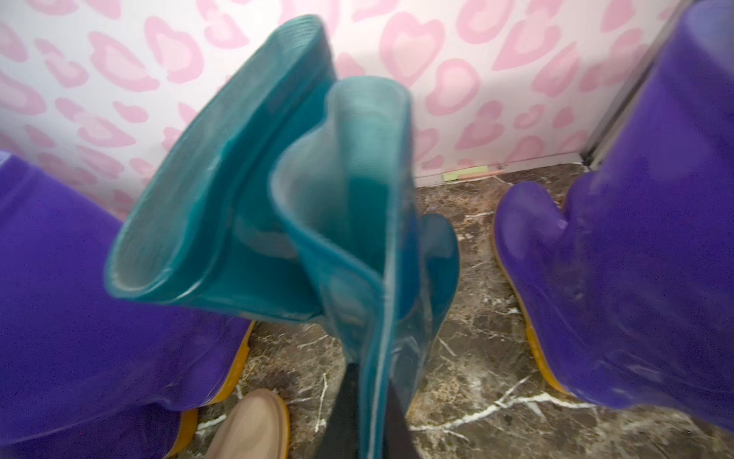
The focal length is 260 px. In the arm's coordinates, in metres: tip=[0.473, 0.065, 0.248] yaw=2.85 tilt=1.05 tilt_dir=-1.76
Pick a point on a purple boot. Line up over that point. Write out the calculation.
Purple boot: pixel (79, 297)
Going straight down, the gripper lands at: (403, 400)
Error right in the picture ≈ -0.205 m
Error up in the picture ≈ 0.049 m
Picture right, in the arm's axes = (cos(yaw), sin(yaw)) = (cos(2.85), sin(2.85)) = (-0.958, 0.287)
Picture up, in the arm's axes = (-sin(yaw), cos(yaw)) = (-0.287, -0.958)
Move = error right × picture right + error up × picture up = -0.205 × (-0.958, 0.287) + 0.049 × (-0.287, -0.958) = (0.182, -0.106) m
New position = tip + move = (0.473, 0.065) + (0.182, -0.106) = (0.655, -0.041) m
Distance to move = √(0.182² + (-0.106)²) = 0.211 m
Lined up already (within 0.02 m)? 0.211 ≥ 0.02, so no
